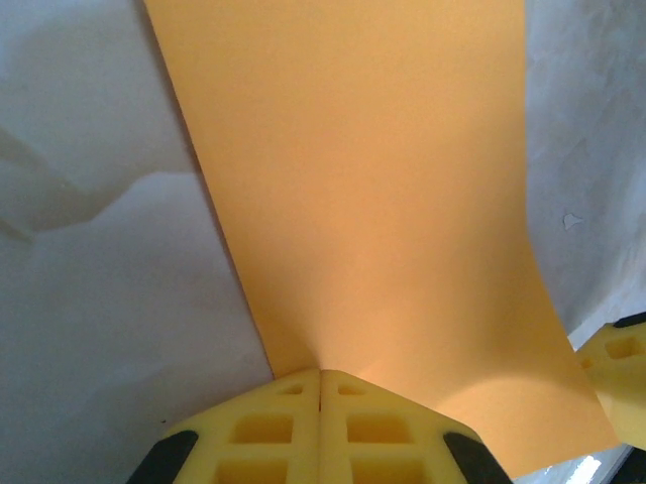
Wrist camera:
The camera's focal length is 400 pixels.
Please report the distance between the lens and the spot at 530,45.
11.1 cm
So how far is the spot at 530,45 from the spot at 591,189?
7.4 cm
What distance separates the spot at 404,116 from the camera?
9.0 cm
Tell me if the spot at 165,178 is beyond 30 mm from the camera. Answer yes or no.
Yes
